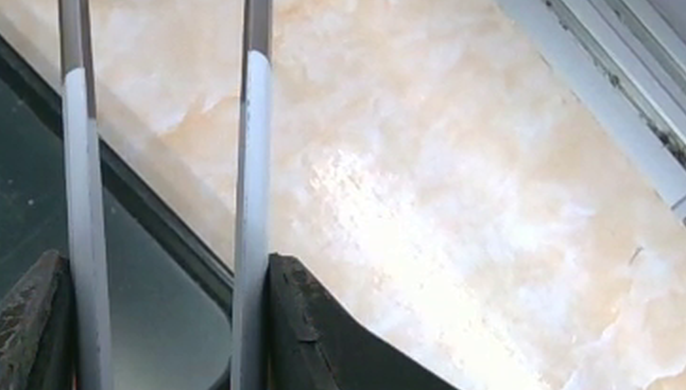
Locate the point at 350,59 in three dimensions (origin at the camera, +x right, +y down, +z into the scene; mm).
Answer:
(2, -63, 386)

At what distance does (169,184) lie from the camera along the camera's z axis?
14.62 inches

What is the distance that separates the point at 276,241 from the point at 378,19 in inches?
4.49

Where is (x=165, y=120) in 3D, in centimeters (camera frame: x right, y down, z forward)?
(-8.3, -3.5, 37.3)

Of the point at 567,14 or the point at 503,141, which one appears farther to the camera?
the point at 567,14

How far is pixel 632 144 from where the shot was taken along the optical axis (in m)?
0.41

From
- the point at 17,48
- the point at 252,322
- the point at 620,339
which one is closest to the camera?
the point at 252,322

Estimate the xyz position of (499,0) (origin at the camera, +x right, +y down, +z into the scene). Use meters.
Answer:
(0.072, -0.091, 0.397)

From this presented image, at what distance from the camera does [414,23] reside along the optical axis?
39.0 centimetres

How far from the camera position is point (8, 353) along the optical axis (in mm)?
91

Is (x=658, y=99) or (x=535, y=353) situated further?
(x=658, y=99)

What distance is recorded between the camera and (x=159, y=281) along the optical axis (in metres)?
0.37

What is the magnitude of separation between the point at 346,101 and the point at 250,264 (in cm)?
25.1

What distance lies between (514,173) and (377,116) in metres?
0.07

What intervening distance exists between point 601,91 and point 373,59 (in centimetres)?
11.0

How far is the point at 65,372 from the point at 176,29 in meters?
0.29

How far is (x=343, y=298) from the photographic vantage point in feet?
1.24

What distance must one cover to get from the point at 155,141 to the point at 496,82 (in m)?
0.16

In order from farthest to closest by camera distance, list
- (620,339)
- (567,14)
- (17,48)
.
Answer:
(567,14) > (620,339) > (17,48)

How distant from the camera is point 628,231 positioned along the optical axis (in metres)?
0.40

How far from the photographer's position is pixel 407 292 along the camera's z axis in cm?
38.3

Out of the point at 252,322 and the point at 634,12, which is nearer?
the point at 252,322

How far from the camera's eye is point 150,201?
0.35 meters
